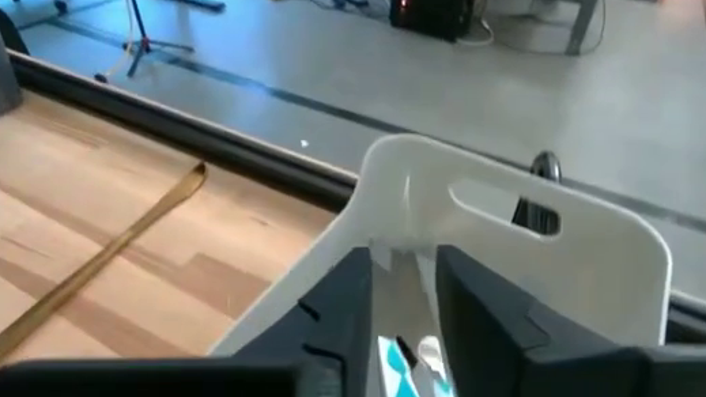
Q: Please report the distance between the lens and point (294,97).
A: It's roughly 2.14 m from the lens.
Q: Along the viewing direction, how far away is point (244,37)?
A: It's roughly 2.66 m from the lens.
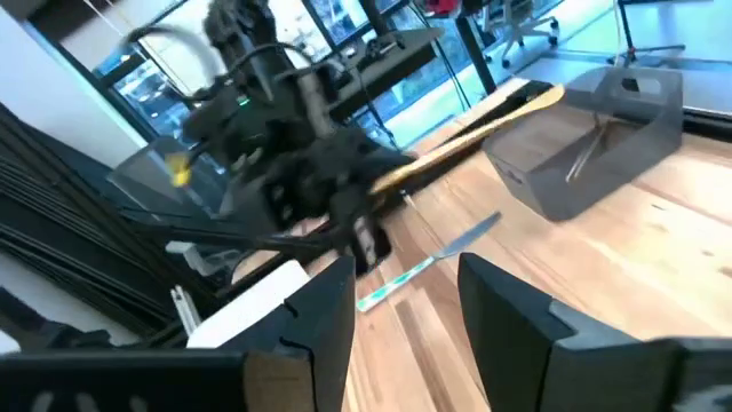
Q: Please report the distance between the lens and point (486,46).
A: It's roughly 3.43 m from the lens.
Q: Along the viewing direction, how far away is point (28,243)?
A: It's roughly 1.90 m from the lens.
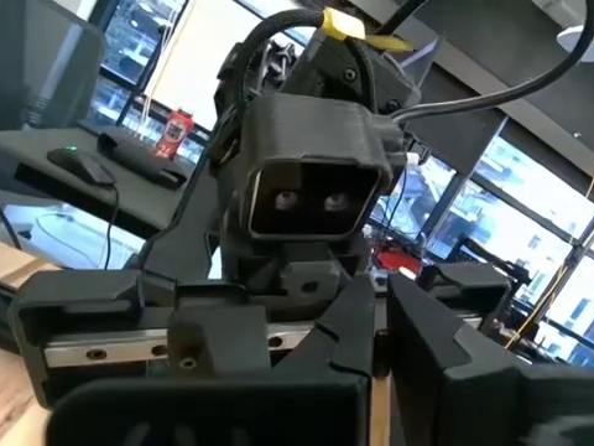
Q: Please report the distance between the lens and point (71,55).
A: It's roughly 1.95 m from the lens.
Q: Along the viewing direction, how far away is point (527,176)?
A: It's roughly 3.44 m from the lens.
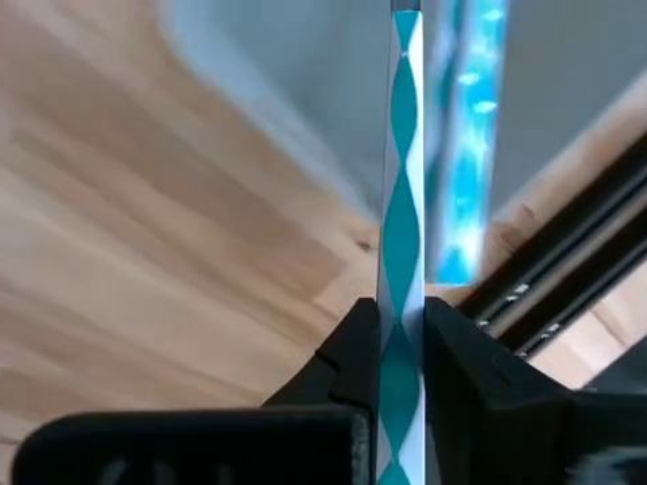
Q: Please report the distance between the lens and point (487,454).
A: It's roughly 0.06 m from the lens.
Q: Along the viewing direction, how far away is point (152,288)?
A: It's roughly 0.25 m from the lens.
